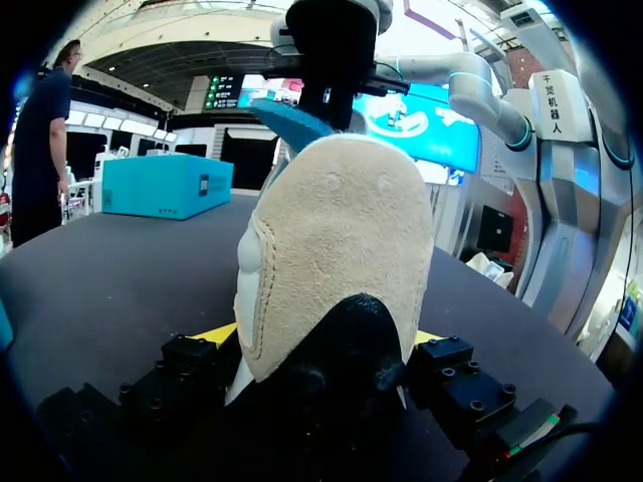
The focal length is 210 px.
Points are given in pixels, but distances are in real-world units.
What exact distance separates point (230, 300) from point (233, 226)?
0.266 metres

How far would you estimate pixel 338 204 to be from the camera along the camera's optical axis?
6.2cm

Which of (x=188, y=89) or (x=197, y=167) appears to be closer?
(x=197, y=167)

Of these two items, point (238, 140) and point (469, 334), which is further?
point (238, 140)

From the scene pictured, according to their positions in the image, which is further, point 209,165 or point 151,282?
point 209,165

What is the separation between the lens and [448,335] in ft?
0.526

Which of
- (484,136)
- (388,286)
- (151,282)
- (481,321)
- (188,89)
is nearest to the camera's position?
(388,286)

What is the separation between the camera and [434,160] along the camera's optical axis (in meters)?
1.257

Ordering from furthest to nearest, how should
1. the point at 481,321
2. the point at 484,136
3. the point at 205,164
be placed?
the point at 484,136 > the point at 205,164 > the point at 481,321

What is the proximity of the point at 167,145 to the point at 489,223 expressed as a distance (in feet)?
29.481

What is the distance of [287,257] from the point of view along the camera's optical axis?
62mm

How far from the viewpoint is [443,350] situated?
6.6cm

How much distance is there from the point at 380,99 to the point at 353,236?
5.695 ft

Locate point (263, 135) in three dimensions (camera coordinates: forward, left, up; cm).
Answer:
(622.0, 184.4, 370.4)

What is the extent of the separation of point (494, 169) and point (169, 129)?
9.202 metres

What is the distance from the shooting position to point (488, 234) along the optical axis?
55.55 inches

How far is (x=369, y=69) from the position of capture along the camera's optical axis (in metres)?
0.131

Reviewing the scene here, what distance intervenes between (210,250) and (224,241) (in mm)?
47

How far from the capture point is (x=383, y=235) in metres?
0.063

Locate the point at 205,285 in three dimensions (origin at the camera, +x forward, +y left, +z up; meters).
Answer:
(0.183, 0.110, -0.038)

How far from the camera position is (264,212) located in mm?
65

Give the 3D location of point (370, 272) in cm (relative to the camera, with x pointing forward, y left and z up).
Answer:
(6.2, -1.5, -0.8)

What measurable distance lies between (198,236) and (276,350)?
31.8 cm
